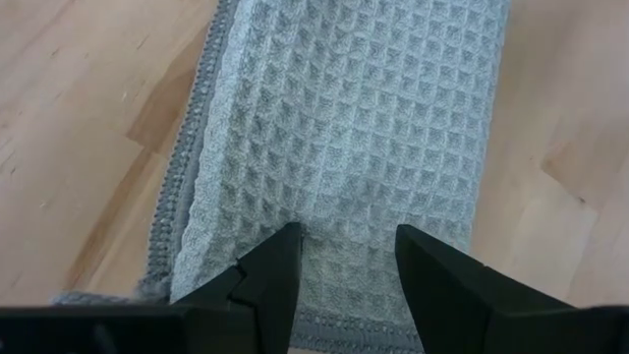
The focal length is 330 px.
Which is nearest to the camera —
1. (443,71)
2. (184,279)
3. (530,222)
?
(184,279)

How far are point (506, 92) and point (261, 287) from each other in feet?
0.46

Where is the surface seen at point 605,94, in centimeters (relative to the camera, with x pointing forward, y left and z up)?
(16.2, -14.6, 4.1)

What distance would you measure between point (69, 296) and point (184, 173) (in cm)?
5.1

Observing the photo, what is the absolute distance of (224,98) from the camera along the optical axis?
9.8cm

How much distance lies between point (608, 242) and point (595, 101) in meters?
0.07

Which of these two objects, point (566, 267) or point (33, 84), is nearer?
point (33, 84)

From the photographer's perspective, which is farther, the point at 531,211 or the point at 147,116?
the point at 531,211

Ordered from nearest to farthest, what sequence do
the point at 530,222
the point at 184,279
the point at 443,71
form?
the point at 184,279, the point at 443,71, the point at 530,222

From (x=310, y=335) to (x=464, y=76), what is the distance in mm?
107

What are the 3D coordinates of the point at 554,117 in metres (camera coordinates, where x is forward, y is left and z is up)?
(0.152, -0.113, 0.028)

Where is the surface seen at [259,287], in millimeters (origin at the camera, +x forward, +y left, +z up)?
(65, 11, -22)

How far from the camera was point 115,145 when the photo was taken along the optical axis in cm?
10.5

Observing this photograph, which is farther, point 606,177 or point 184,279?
point 606,177

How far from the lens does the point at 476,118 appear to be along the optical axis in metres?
0.12

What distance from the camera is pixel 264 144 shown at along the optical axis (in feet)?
0.33

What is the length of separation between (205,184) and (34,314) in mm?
61

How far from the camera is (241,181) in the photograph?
97mm

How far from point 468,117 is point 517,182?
4.9 cm

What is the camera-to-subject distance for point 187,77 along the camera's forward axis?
112 millimetres

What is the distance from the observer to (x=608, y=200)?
6.32 inches

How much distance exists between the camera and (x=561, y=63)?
0.507 ft

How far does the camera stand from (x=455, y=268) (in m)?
0.07
